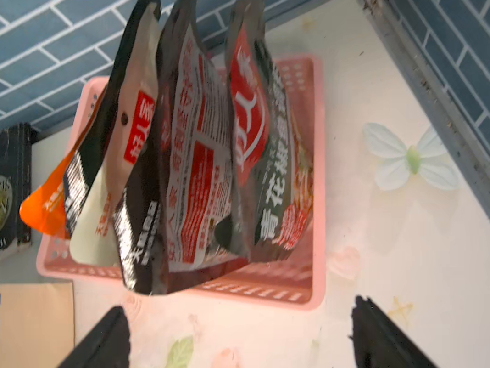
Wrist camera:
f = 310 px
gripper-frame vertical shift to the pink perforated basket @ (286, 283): Down 21.7 cm
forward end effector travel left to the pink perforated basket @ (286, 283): 19.4 cm
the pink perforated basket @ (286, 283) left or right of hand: Right
